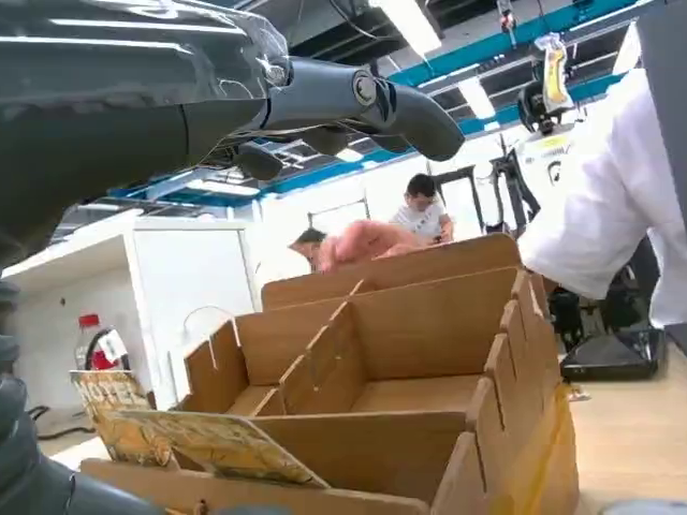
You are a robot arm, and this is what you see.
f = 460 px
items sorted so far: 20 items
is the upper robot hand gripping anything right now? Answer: no, the upper hand doesn't seem to be holding anything.
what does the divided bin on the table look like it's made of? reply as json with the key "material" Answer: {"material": "cardboard"}
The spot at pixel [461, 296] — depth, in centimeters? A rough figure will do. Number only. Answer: 25
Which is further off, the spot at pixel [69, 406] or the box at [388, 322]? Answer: spot at pixel [69, 406]
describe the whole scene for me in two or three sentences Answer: a dark robotic hand reaches in from the left over a brown box split into compartments, with a couple of patterned flat pieces at its near left corner. behind it there's a white cabinet, a bottle with a red cap and a couple of people leaning over in the background. the room is bright, with strip lights and blue beams on the ceiling.
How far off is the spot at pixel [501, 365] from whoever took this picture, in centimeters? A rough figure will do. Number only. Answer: 16
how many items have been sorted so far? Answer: 20 items have been sorted so far.
